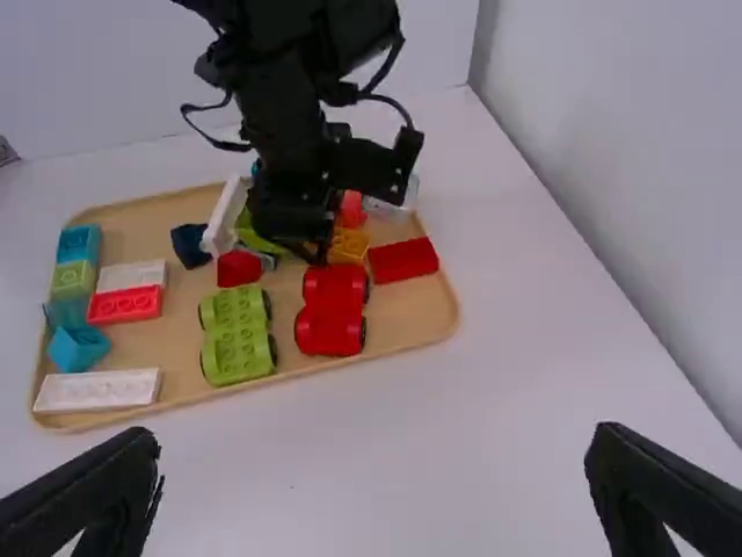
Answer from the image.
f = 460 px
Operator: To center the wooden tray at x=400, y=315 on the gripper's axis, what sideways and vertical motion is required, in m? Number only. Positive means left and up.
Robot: [-0.024, -0.143]
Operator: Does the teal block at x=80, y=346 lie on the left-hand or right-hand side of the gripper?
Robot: left
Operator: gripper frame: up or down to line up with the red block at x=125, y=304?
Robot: down
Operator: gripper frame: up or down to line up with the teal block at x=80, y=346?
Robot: down
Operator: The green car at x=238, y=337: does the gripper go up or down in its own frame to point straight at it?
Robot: down
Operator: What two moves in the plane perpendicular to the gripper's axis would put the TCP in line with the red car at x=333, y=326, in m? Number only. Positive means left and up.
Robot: [0.036, -0.134]
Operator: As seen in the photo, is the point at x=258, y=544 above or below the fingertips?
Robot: Below
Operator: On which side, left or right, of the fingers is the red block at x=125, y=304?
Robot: left
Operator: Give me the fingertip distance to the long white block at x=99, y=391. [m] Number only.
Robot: 0.370
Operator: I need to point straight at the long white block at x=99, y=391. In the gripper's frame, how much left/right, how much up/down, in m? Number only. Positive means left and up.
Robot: [0.231, -0.174]
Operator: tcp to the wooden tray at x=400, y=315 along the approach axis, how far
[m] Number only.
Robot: 0.307
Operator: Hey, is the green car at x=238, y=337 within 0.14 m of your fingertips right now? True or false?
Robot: False
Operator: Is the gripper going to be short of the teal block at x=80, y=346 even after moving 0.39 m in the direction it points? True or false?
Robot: False
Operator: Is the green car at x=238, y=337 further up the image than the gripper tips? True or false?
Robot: True
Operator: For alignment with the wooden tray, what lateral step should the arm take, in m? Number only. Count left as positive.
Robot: -0.024
